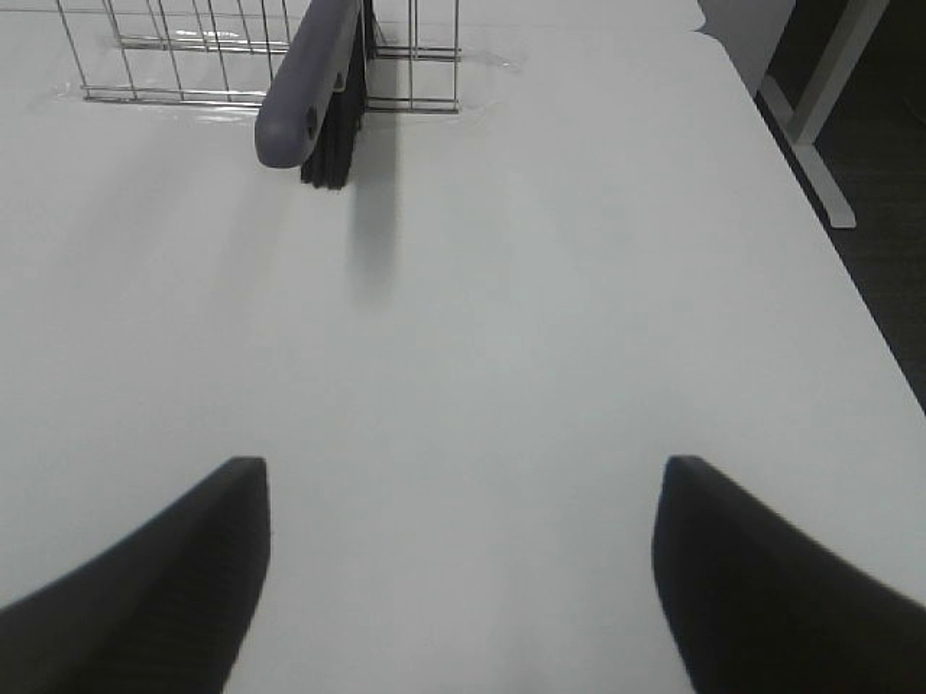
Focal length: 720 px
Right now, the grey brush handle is 0.330 m from the gripper tips.
